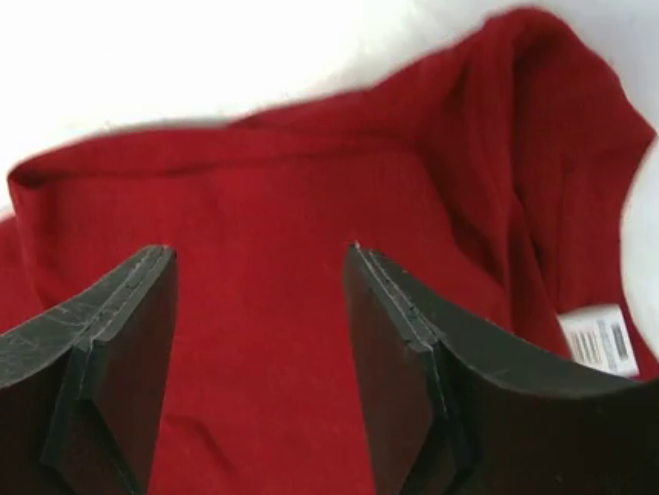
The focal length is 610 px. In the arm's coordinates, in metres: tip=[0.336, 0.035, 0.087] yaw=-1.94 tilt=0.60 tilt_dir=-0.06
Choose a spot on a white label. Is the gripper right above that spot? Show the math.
White label: at (596, 335)
Going straight down, the gripper lands at: (290, 174)
Error right in the picture: about 0.110 m
Error up in the picture: about -0.053 m
Picture right, in the arm's axes = (cos(yaw), sin(yaw)) = (cos(-1.94), sin(-1.94)) = (-0.361, -0.933)
Picture up, in the arm's axes = (-sin(yaw), cos(yaw)) = (0.933, -0.361)
Move = error right * picture right + error up * picture up = 0.110 * (-0.361, -0.933) + (-0.053) * (0.933, -0.361) = (-0.089, -0.083) m
New position = tip + move = (0.336, 0.035) + (-0.089, -0.083) = (0.247, -0.048) m
Distance to move = sqrt((-0.089)^2 + (-0.083)^2) = 0.122 m
Lined up (within 0.02 m)? 0.122 >= 0.02, so no
